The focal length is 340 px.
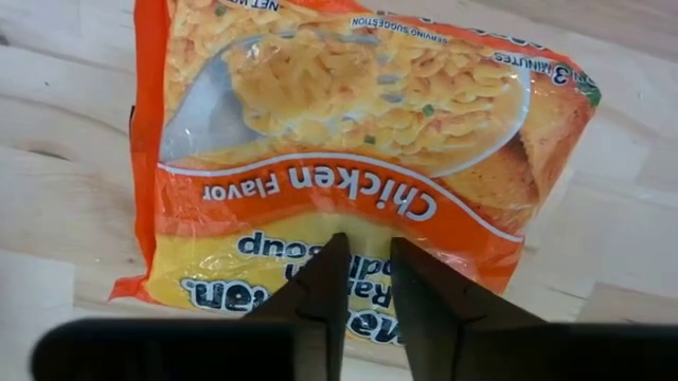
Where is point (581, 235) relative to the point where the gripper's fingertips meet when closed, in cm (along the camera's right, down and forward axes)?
(8.8, -0.1, 3.0)

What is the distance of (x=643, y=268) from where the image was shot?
0.144 m

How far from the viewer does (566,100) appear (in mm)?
97

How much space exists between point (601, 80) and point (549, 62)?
0.041 meters

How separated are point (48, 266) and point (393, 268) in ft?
0.461

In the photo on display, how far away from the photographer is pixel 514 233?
0.105 metres

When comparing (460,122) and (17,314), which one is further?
(17,314)

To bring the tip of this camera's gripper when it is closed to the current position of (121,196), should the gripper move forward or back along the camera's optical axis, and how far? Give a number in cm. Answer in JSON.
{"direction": "forward", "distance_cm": 2.1}

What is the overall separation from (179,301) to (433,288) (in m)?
0.078

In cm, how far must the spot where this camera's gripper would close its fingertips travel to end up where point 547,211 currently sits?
7.7

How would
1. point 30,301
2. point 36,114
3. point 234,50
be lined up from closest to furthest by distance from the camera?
point 234,50 → point 36,114 → point 30,301

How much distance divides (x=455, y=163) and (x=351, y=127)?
1.23 inches

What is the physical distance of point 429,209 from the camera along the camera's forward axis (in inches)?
3.96

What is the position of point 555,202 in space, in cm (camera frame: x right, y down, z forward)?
(8.5, 0.4, 13.4)

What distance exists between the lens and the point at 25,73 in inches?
4.56

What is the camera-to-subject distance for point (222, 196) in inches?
3.90

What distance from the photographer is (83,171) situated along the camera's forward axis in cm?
12.7

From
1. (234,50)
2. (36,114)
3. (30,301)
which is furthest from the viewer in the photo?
(30,301)

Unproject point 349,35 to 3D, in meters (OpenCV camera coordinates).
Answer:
(0.003, -0.042, 0.092)

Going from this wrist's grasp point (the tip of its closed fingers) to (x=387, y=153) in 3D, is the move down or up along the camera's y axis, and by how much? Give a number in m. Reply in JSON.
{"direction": "up", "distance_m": 0.029}

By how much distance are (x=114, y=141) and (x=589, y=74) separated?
170mm

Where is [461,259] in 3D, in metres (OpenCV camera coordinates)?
(0.037, 0.021, 0.105)

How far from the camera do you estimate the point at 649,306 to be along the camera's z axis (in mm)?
150

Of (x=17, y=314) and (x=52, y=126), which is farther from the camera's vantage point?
(x=17, y=314)

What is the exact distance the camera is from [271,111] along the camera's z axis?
93 millimetres

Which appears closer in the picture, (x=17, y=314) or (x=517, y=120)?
(x=517, y=120)

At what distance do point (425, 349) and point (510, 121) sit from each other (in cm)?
6.5
